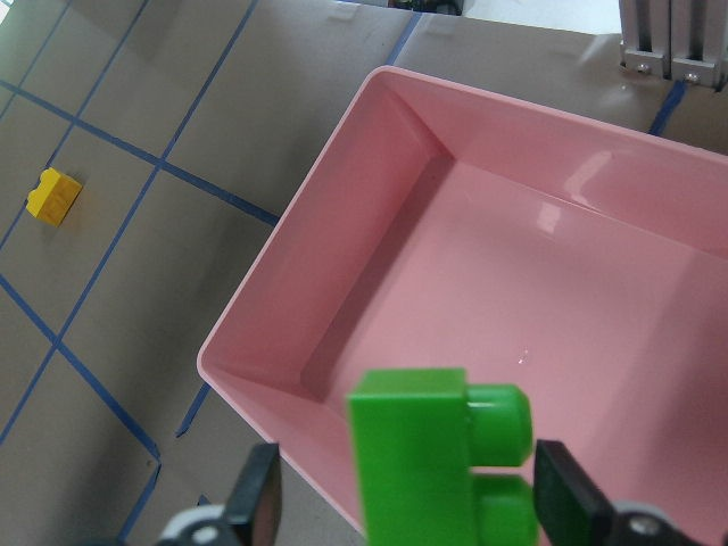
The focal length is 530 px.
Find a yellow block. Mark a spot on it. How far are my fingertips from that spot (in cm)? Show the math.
Where the fingertips would meet: at (405, 463), depth ~ 16.0 cm
Yellow block: at (54, 196), depth ~ 67.2 cm
Forward = object depth - fingertip depth = 67.2 - 16.0 = 51.2 cm
Right of the fingertips ~ -41.0 cm
Down from the fingertips ~ -15.6 cm
Straight-line distance = sqrt(forward**2 + right**2 + down**2) = sqrt(51.2**2 + (-41.0)**2 + (-15.6)**2) = 67.4 cm
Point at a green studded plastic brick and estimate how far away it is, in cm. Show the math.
Location: (425, 425)
Edges: (356, 459), (528, 456)
Span in pixels = sqrt((528 - 356)**2 + (459 - 456)**2) = 172 px
True span ~ 4.9 cm
Distance from the camera = focal length * true span / span in pixels = 530 * 4.9 / 172 = 15.1 cm
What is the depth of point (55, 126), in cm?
77.6
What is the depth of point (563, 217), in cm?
36.7
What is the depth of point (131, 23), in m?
0.764
